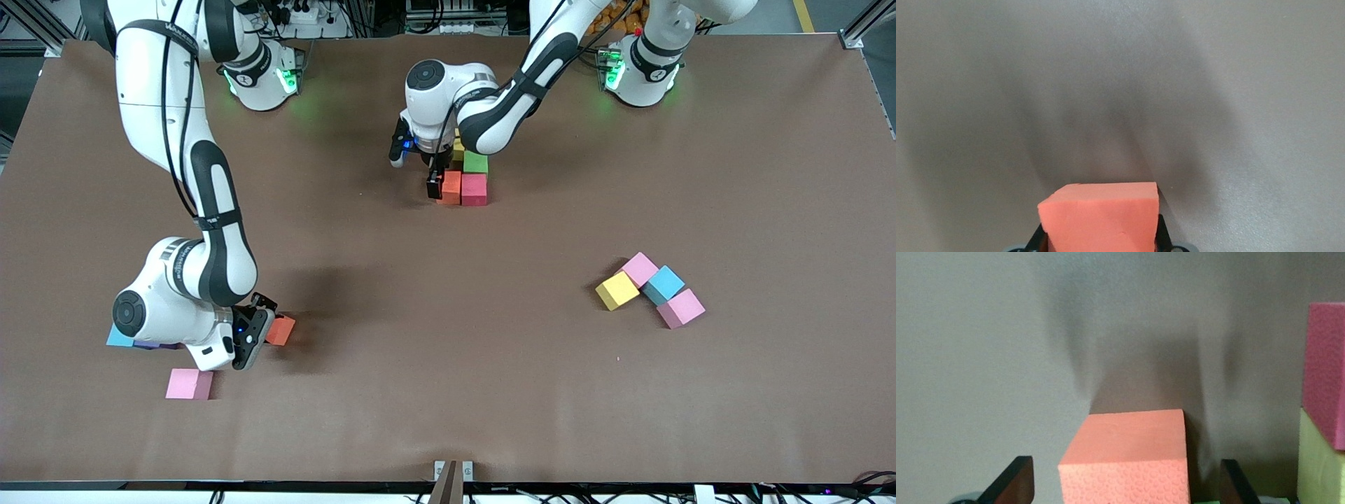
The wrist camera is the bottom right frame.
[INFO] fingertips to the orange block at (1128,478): 0.027 m
